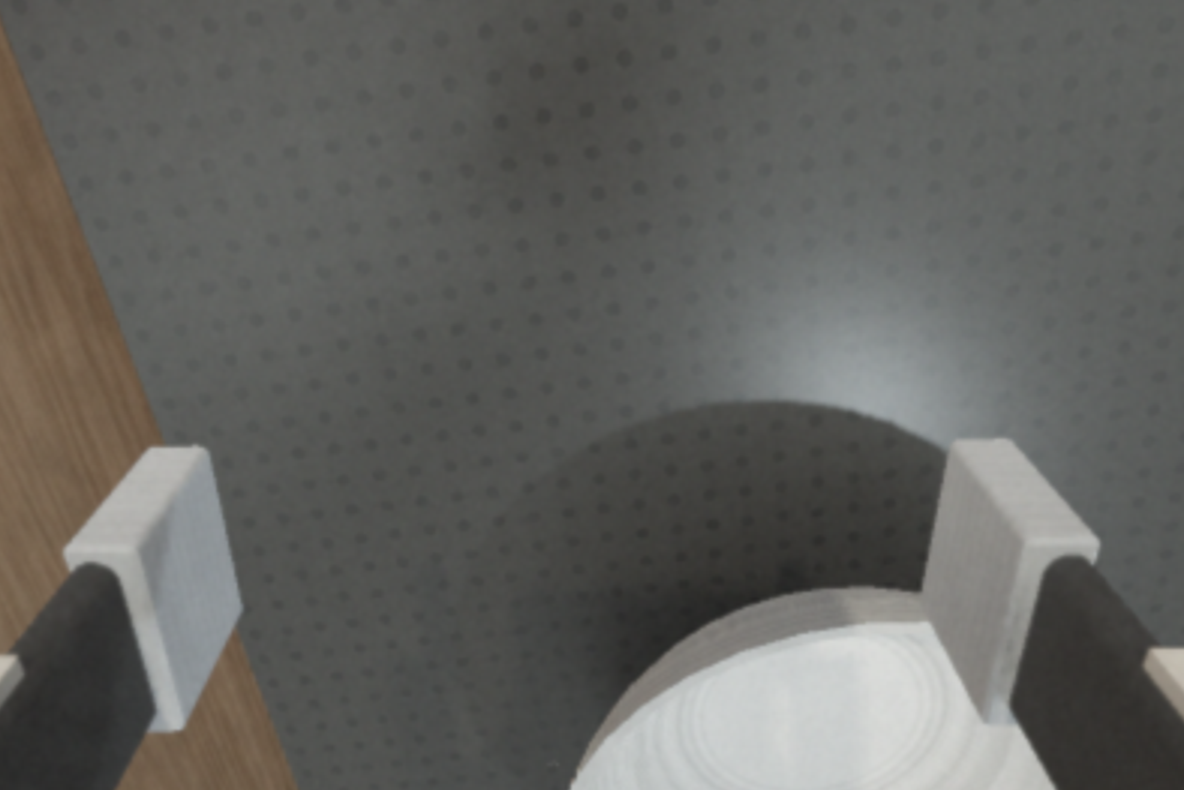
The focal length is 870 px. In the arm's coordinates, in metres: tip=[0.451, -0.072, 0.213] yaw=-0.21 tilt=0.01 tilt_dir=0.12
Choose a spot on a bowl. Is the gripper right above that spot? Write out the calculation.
Bowl: at (824, 773)
Spot straight below the gripper: (570, 234)
Error right in the picture ≈ 0.078 m
Error up in the picture ≈ -0.174 m
Picture right, in the arm's axes = (cos(yaw), sin(yaw)) = (cos(-0.21), sin(-0.21)) = (0.978, -0.208)
Picture up, in the arm's axes = (-sin(yaw), cos(yaw)) = (0.208, 0.978)
Move = error right × picture right + error up × picture up = 0.078 × (0.978, -0.208) + (-0.174) × (0.208, 0.978) = (0.040, -0.186) m
Goal = tip + move = (0.451, -0.072) + (0.040, -0.186) = (0.491, -0.258) m
Length of the move = √(0.040² + (-0.186)²) = 0.190 m
Lined up (within 0.02 m)? 0.190 ≥ 0.02, so no
